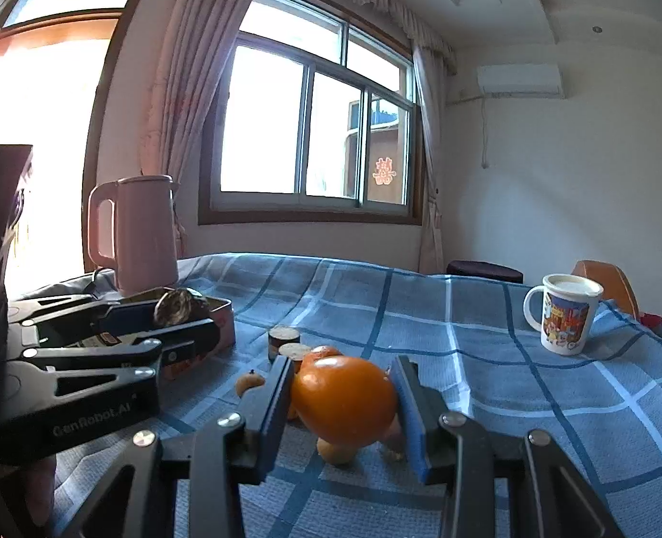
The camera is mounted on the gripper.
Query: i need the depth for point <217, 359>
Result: 0.29 m
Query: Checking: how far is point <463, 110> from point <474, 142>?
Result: 0.36 m
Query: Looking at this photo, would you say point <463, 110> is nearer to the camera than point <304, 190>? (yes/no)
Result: no
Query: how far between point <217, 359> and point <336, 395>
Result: 0.24 m
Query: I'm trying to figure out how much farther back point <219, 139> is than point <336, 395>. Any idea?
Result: 1.14 m
